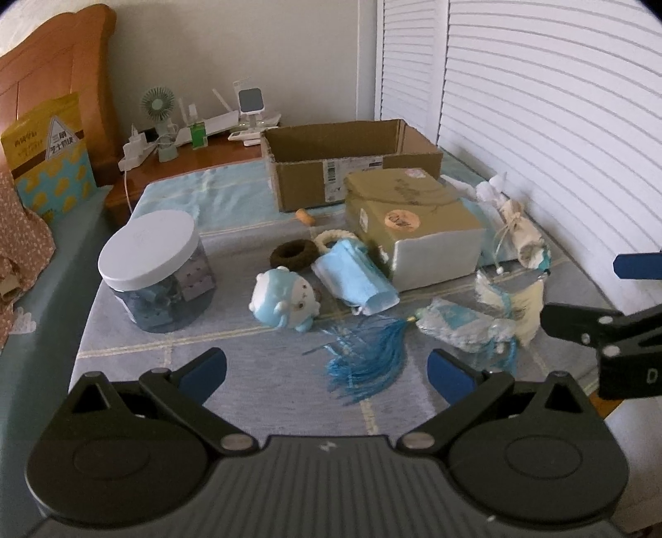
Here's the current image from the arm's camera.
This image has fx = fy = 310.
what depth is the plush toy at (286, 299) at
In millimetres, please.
222

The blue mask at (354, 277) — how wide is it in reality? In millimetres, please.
42

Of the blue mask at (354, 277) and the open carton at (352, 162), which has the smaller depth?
blue mask

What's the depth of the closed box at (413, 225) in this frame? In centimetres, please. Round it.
25

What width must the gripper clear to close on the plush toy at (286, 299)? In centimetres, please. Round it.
6

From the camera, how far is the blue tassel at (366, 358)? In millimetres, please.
225

